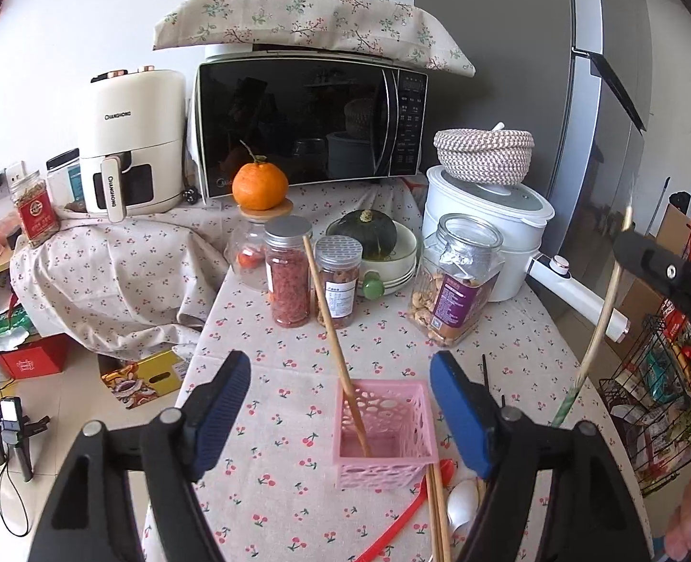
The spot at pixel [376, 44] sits 39.2 cm from the camera.
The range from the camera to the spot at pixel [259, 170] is 38.0 cm.
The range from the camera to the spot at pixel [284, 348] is 37.1 cm.
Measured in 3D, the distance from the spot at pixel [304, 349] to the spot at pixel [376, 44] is 51.3 cm.
